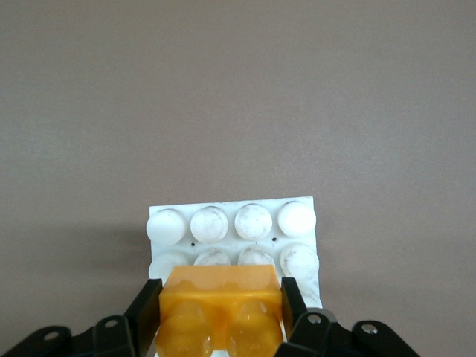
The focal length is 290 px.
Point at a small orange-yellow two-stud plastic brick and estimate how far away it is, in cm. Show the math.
Pixel: (219, 306)
Edges: (160, 311), (280, 311)
Size in the image = 280 - 160 = 120 px
Actual size ≈ 6.0 cm
Depth = focal length × actual size / size in the image = 290 × 6.0 / 120 = 14.5 cm
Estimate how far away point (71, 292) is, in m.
0.226
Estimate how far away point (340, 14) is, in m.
0.235
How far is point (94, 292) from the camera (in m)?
0.226
